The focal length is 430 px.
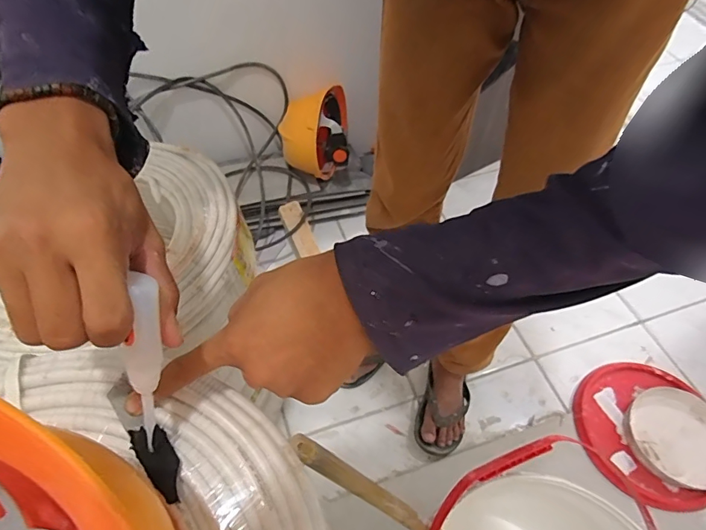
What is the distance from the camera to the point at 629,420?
976mm

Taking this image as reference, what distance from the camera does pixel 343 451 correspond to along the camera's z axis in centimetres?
96.6

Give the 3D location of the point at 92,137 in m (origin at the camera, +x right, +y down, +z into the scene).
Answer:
(-0.150, -0.072, 0.243)

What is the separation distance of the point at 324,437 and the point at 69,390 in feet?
2.565

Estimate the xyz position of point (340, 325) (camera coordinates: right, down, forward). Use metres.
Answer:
(-0.008, 0.036, 0.250)

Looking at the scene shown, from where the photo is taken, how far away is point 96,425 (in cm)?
26.7

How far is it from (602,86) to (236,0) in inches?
32.28

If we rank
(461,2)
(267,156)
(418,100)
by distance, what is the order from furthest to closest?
(267,156) > (418,100) > (461,2)

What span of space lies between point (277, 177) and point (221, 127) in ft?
0.654

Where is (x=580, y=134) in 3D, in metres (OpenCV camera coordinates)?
(0.255, -0.145, 0.521)

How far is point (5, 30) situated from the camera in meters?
0.257

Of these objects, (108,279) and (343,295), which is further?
(343,295)

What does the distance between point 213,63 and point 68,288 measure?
0.986 metres

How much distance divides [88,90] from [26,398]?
0.669 feet

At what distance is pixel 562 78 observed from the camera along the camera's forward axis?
50.8 cm

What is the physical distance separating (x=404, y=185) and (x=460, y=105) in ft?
0.430

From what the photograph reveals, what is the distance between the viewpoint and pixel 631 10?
465 mm

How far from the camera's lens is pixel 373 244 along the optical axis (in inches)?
10.01

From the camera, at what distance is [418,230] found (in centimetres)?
25.5

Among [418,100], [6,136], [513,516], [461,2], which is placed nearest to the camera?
[6,136]

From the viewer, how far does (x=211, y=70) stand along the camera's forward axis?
3.439ft

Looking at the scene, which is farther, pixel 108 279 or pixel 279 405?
pixel 279 405

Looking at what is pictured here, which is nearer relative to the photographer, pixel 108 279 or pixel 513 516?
pixel 108 279
